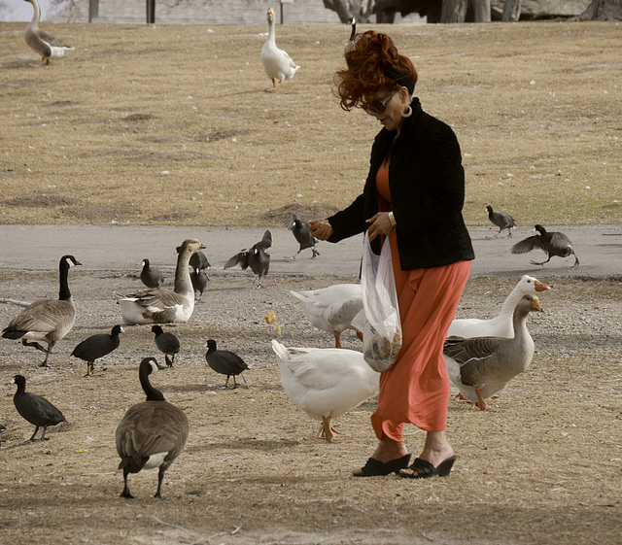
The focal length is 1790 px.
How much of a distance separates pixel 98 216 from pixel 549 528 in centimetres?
2978

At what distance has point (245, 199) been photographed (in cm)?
3934

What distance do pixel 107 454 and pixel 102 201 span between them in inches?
1140

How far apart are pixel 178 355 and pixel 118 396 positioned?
114 inches

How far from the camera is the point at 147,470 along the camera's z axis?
439 inches

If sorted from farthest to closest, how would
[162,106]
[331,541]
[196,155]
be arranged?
[162,106] → [196,155] → [331,541]

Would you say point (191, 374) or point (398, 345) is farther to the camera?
point (191, 374)

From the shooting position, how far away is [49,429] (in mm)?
13016

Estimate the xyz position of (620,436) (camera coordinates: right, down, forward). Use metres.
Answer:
(1.96, 1.04, 11.34)

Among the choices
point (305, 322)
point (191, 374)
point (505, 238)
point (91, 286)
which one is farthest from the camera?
point (505, 238)

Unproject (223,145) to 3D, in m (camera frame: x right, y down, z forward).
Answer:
(-2.52, -3.65, 51.41)

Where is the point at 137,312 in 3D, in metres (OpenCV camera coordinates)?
(-1.83, 0.42, 18.87)

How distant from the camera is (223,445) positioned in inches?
456

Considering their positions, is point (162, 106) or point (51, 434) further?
point (162, 106)

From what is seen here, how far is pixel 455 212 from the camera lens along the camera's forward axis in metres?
9.45

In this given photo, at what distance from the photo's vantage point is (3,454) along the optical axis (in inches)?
470

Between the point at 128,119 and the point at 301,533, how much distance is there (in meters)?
50.0

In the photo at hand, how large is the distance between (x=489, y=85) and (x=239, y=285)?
1563 inches

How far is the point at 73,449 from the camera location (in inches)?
458

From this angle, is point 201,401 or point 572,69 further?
point 572,69

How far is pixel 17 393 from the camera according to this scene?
1232 cm

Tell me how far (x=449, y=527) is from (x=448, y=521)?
16 cm

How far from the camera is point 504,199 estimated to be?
123 ft
